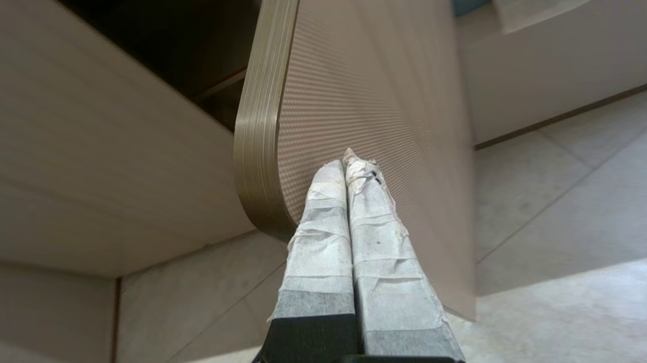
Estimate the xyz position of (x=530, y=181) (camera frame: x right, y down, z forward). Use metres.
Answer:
(0.490, 0.000, 0.884)

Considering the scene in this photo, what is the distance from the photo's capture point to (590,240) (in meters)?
0.797

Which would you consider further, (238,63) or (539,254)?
(539,254)

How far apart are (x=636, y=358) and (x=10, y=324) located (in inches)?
59.56

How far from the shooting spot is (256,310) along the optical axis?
1.074 m

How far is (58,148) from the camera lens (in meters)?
0.625

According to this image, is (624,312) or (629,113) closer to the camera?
(624,312)

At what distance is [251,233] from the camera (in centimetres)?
117.0

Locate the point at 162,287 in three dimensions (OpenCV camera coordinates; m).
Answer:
(-0.553, 0.364, 1.249)

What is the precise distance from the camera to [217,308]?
113.3 centimetres

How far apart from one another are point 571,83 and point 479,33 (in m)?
0.293

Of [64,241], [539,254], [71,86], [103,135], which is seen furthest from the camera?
[64,241]

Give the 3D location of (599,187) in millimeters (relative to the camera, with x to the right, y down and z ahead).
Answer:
(610, 14, 825)

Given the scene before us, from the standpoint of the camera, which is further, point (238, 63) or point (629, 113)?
point (629, 113)

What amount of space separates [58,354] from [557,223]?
1.428 meters

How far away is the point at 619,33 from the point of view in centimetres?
65.5

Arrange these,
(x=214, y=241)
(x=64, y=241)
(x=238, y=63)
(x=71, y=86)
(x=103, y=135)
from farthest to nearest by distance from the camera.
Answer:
(x=214, y=241) → (x=64, y=241) → (x=238, y=63) → (x=103, y=135) → (x=71, y=86)

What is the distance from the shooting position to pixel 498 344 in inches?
31.75

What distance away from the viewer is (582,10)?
0.593 metres

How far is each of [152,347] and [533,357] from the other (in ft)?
3.613

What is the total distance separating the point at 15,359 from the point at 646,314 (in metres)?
1.532

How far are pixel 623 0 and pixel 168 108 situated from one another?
734 millimetres

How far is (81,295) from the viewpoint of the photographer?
1212 mm
